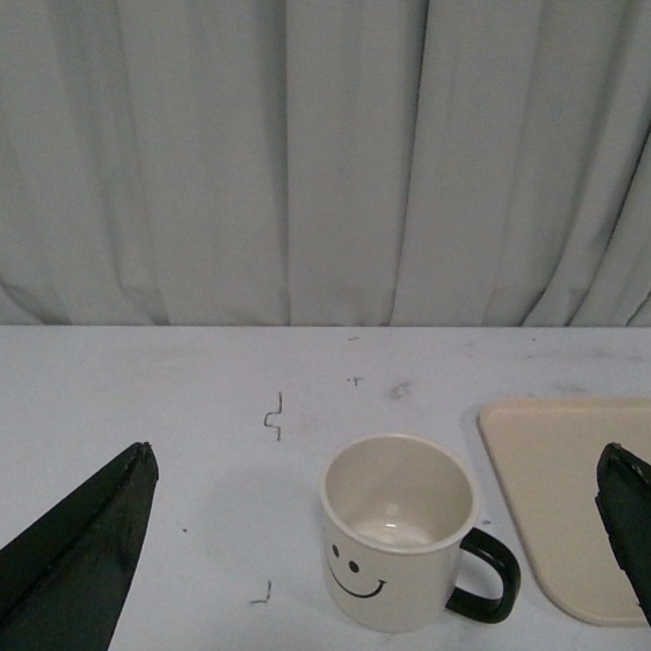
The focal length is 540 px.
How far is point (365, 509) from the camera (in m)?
0.384
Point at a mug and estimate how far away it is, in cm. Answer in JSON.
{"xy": [399, 495], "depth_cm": 37.7}
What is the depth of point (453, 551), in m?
0.291
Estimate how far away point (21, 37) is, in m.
0.439
